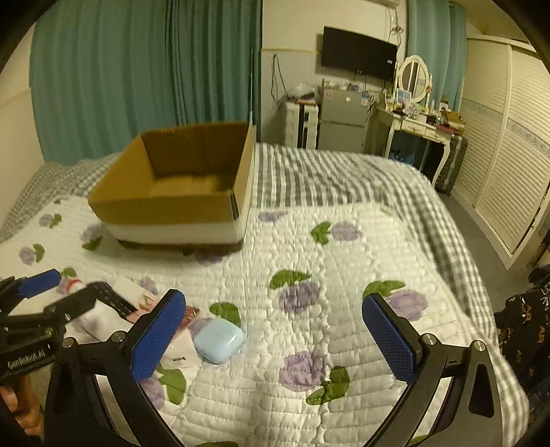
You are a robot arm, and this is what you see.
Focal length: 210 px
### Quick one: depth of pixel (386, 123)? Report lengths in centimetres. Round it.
150 centimeters

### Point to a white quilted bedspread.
(309, 261)

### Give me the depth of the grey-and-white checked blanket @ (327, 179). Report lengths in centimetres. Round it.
40 centimeters

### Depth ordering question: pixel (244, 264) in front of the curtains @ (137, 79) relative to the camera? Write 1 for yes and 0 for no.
1

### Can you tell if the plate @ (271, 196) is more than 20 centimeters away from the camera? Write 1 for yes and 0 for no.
can't see any plate

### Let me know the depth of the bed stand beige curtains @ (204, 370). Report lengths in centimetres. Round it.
not visible

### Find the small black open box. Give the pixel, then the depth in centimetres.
small black open box not found

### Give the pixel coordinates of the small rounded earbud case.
(219, 340)

